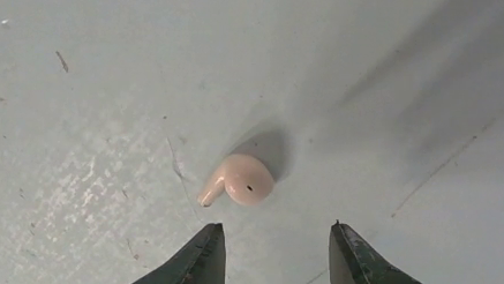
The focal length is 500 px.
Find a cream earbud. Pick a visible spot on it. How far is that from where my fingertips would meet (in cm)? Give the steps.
Where the fingertips would meet: at (276, 232), depth ≈ 14.9 cm
Cream earbud: at (242, 178), depth ≈ 17.2 cm
Forward = object depth - fingertip depth = 17.2 - 14.9 = 2.3 cm
Right of the fingertips ≈ -1.2 cm
Down from the fingertips ≈ -1.6 cm
Straight-line distance = √(forward² + right² + down²) = √(2.3² + (-1.2)² + (-1.6)²) = 3.0 cm
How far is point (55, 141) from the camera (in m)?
0.189
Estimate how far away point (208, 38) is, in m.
0.152
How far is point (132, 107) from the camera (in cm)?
17.2
